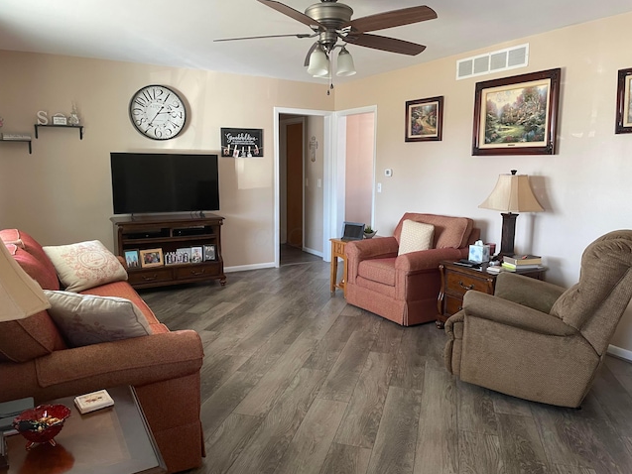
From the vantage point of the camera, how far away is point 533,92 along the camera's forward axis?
12.7 ft

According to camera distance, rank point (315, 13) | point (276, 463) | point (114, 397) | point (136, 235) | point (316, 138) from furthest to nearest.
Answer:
1. point (316, 138)
2. point (136, 235)
3. point (315, 13)
4. point (276, 463)
5. point (114, 397)

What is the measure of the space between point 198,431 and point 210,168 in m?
3.61

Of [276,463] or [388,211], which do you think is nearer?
[276,463]

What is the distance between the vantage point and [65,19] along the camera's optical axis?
3.49 metres

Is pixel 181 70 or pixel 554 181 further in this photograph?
pixel 181 70

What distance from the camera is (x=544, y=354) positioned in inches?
101

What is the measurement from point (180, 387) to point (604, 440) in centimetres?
211

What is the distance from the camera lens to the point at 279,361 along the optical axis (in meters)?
3.27

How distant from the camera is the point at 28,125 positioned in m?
4.60

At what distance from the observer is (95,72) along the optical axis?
15.8ft

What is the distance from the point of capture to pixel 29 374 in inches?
67.7

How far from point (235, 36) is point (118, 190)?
202 centimetres

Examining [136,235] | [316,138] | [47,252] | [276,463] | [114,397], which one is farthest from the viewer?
[316,138]

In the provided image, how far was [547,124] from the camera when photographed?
3.77 m

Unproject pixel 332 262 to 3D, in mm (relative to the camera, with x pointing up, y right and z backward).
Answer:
(-270, 180, -4976)

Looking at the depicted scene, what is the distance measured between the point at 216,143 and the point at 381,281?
106 inches

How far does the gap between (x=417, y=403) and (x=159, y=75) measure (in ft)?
14.1

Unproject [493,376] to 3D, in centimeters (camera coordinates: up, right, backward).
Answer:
(-82, 104, -274)

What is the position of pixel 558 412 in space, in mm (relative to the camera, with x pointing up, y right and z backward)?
(-988, 1366, -2627)

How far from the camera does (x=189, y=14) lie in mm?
3315

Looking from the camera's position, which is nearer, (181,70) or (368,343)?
(368,343)

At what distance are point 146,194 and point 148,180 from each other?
0.15 m
